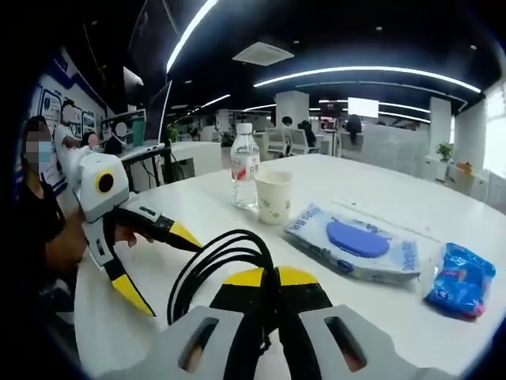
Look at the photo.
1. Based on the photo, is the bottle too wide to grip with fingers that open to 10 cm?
No
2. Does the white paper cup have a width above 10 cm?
No
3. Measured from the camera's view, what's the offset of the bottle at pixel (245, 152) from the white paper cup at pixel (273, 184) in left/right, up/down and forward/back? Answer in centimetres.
Left 5.1 cm, up 6.4 cm, forward 5.4 cm
